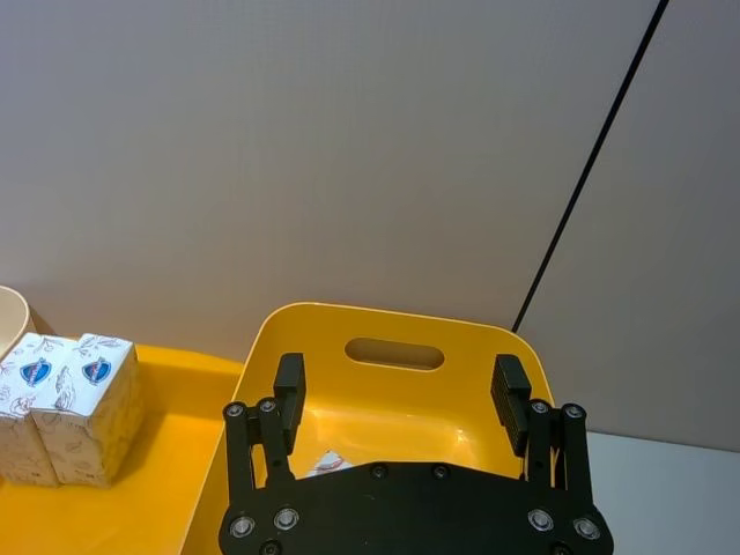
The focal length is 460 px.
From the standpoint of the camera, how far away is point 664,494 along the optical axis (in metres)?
0.386

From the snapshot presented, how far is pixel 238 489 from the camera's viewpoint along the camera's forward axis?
4.77 inches

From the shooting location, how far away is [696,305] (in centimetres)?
31.7

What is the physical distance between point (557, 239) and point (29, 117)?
33.7 centimetres

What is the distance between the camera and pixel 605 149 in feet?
0.829

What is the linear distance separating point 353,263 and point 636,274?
0.634 ft

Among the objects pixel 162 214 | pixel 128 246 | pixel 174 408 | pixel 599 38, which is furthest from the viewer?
pixel 174 408

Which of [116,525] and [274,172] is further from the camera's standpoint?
[116,525]

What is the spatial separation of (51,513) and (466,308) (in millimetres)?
329

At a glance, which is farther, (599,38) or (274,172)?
(274,172)

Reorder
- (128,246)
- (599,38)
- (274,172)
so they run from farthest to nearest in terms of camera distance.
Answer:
(128,246), (274,172), (599,38)

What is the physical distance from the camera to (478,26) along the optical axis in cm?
22.0

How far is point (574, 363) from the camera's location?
36.8cm

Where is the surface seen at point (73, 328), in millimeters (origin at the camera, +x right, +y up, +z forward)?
(-264, -46, 399)

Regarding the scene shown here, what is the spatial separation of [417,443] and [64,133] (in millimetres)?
348

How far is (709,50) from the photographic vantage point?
21.6cm

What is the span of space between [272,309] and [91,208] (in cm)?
14.5

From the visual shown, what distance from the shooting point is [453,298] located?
33.7 cm

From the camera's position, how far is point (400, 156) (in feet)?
0.880

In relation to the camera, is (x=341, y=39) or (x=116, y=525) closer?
(x=341, y=39)

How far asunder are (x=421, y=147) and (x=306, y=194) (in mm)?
79

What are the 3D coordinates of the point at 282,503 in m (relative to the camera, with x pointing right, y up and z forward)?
(-0.022, -0.056, 0.112)

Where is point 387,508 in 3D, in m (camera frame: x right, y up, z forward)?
(0.004, -0.057, 0.111)
